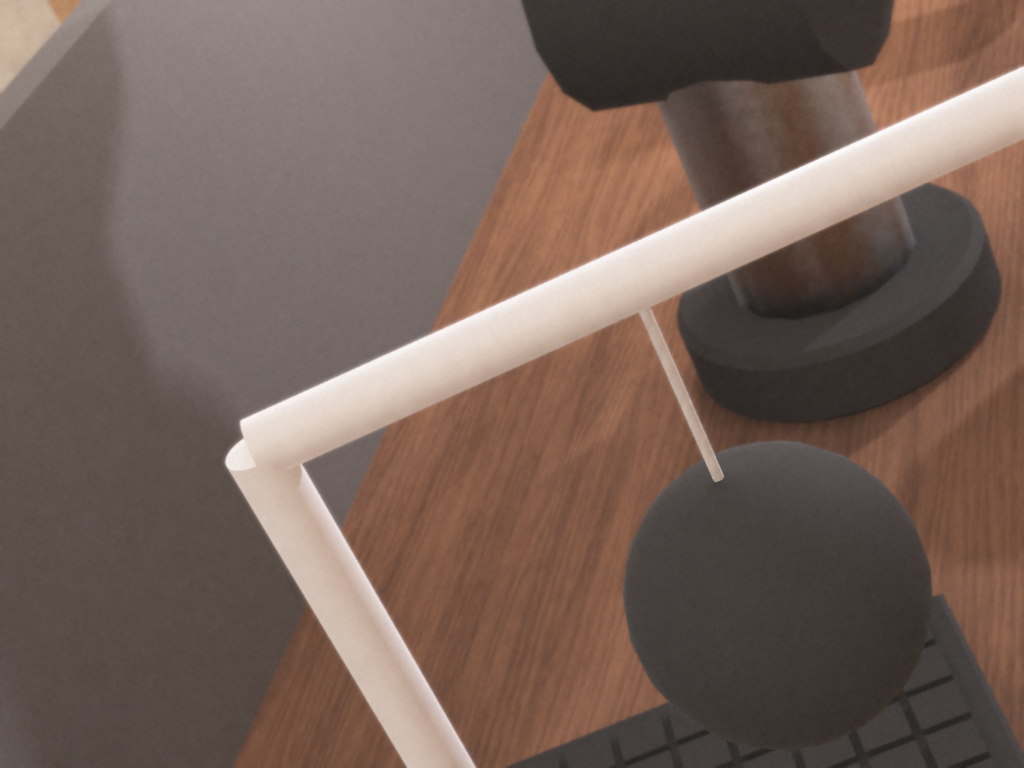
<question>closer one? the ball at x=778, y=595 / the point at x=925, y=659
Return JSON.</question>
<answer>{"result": "ball at x=778, y=595"}</answer>
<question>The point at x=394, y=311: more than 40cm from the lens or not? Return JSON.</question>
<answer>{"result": true}</answer>
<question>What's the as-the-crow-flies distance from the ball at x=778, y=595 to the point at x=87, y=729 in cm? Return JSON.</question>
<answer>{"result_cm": 42}</answer>
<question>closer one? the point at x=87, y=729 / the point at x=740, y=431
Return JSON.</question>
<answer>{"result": "point at x=87, y=729"}</answer>
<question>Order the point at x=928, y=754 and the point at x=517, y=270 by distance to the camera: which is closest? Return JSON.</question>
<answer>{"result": "point at x=928, y=754"}</answer>
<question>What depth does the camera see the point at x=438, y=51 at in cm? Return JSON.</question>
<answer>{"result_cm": 108}</answer>
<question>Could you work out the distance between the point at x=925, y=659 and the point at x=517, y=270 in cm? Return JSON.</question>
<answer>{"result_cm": 42}</answer>
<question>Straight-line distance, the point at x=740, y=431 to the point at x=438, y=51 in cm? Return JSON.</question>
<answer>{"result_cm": 35}</answer>
